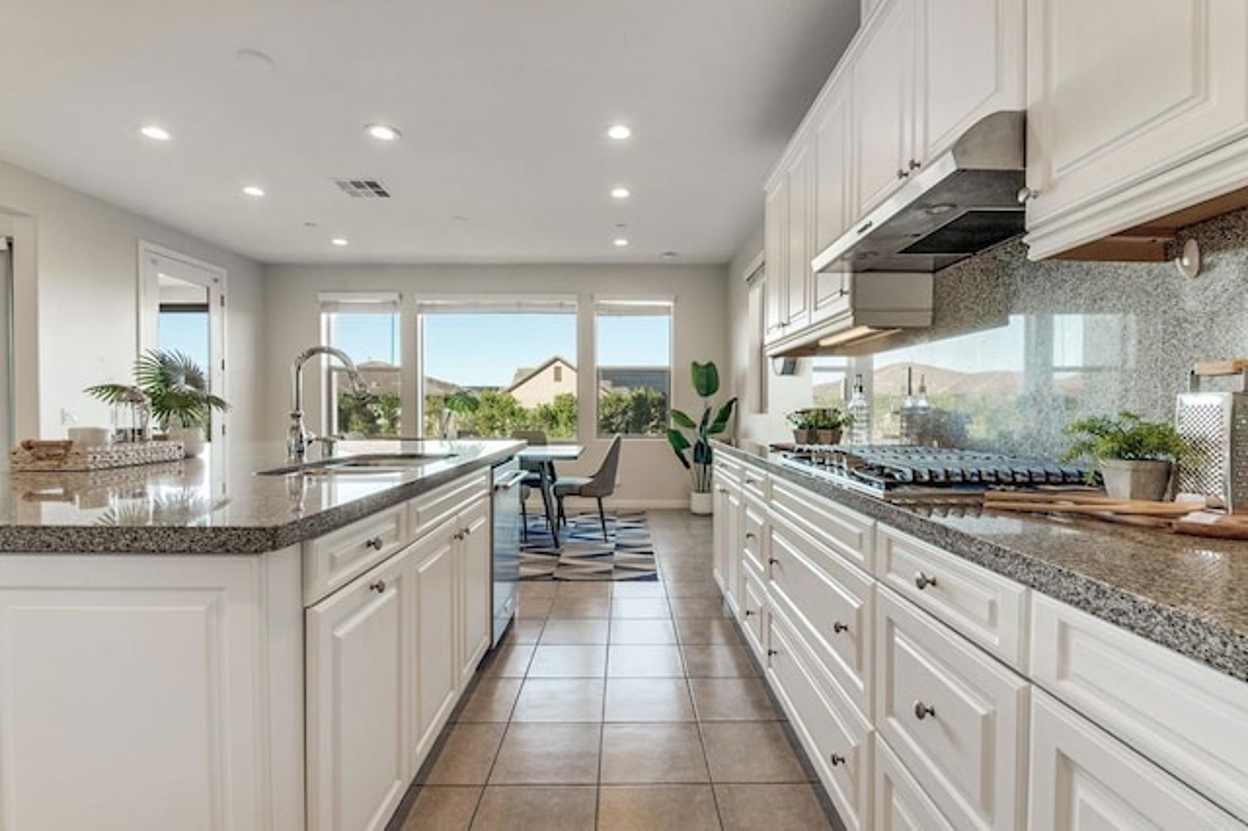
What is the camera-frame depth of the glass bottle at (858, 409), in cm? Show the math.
Edge pixels: (858, 374), (858, 444)
Actual span across the view ≈ 35.2 cm
Apparent span = 444 - 374 = 70 px
Focal length ≈ 620 px
Depth = focal length * actual span / apparent span = 620 * 35.2 / 70 = 311.8 cm
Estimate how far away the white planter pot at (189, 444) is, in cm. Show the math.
Edge pixels: (170, 438), (205, 439)
Actual span across the view ≈ 13.6 cm
Apparent span = sqrt((205 - 170)^2 + (439 - 438)^2) = 35 px
Depth = focal length * actual span / apparent span = 620 * 13.6 / 35 = 240.9 cm
